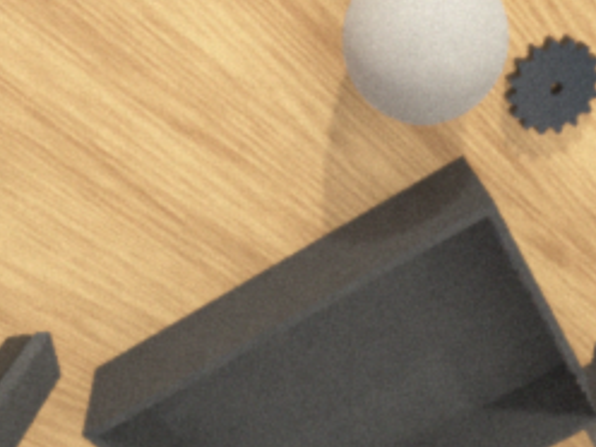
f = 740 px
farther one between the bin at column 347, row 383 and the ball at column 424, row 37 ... bin
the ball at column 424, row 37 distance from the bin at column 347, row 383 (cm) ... 25.3
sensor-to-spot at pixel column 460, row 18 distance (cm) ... 29.4
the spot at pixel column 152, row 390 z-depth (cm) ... 39.8
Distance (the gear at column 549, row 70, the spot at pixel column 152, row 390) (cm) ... 26.7
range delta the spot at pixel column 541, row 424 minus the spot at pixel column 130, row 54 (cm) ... 9.9
